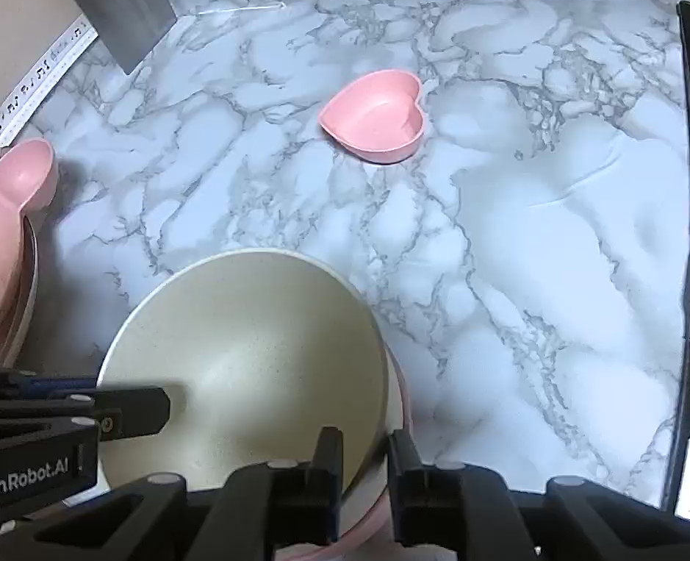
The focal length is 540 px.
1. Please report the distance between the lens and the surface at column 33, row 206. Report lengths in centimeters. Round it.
Its depth is about 33 cm.
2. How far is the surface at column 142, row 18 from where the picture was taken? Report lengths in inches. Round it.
Roughly 18 in from the viewpoint.
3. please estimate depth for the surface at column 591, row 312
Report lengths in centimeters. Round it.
Approximately 25 cm.
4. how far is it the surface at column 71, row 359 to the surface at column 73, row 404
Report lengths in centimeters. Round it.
About 19 cm apart.
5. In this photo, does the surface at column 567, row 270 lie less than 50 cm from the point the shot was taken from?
Yes
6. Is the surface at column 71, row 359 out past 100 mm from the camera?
Yes
